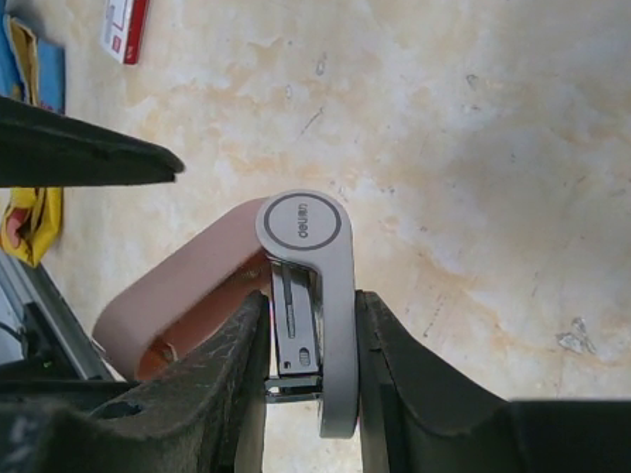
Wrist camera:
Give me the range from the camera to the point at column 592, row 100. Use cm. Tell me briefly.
That's 16.5cm.

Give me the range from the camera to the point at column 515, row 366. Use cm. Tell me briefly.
That's 19.5cm.

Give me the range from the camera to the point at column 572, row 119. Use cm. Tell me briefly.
That's 17.0cm.

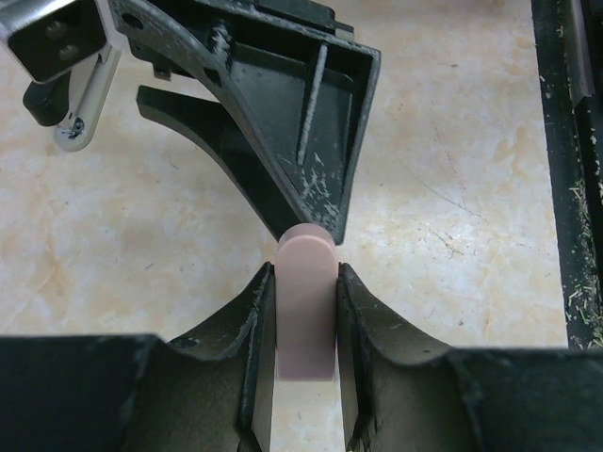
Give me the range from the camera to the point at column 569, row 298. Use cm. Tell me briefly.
That's 31.8cm.

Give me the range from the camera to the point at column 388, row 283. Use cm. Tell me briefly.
That's 31.7cm.

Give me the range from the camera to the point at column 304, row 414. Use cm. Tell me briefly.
That's 28.8cm.

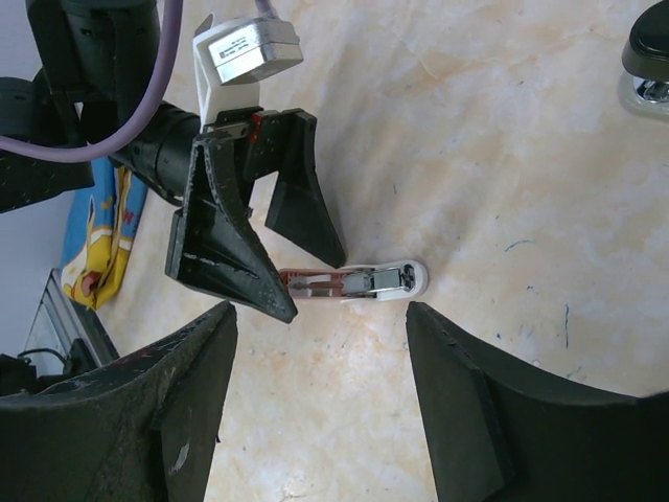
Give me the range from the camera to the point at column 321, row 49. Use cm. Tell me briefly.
That's 39.5cm.

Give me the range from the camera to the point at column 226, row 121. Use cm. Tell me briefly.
That's 25.3cm.

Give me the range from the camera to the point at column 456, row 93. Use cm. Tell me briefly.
That's 29.8cm.

